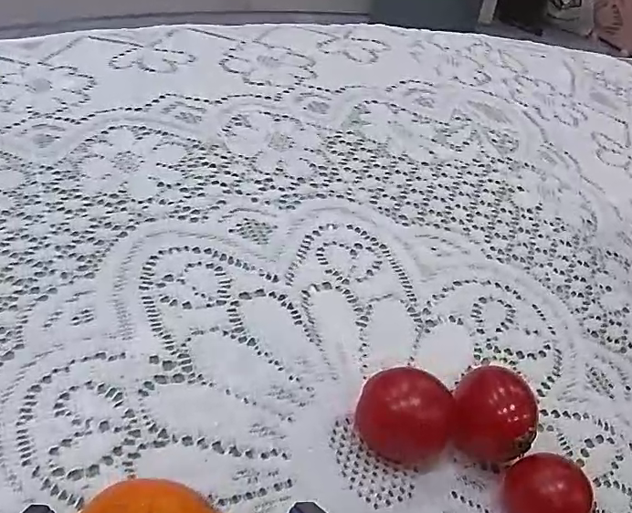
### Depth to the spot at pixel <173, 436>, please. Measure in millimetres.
204

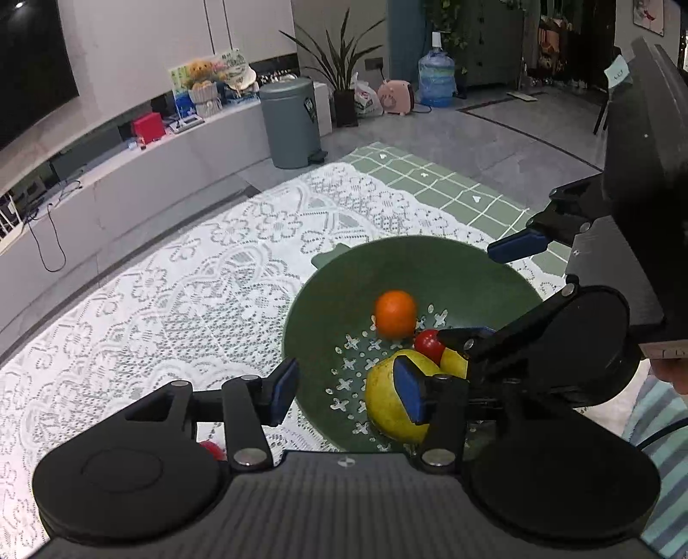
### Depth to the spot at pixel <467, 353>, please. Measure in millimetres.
159

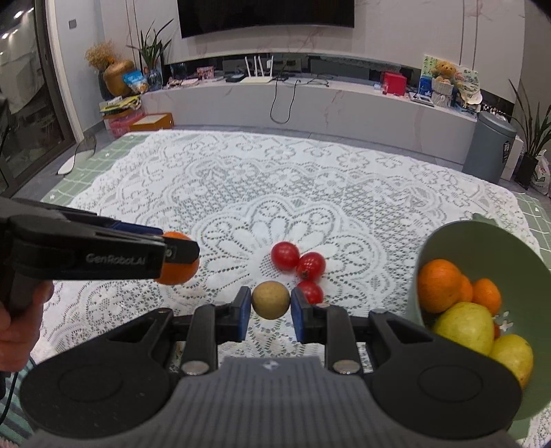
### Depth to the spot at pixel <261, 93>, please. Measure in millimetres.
1442

